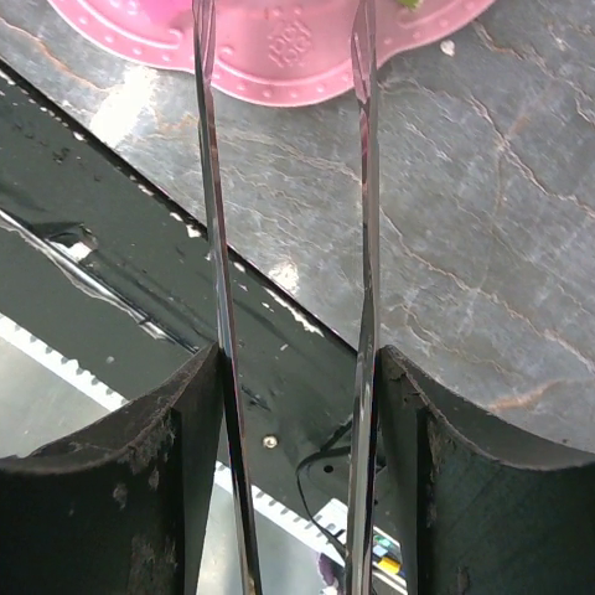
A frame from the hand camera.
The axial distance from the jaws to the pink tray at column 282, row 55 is 0.154 metres.
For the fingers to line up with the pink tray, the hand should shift 0.008 metres to the left.
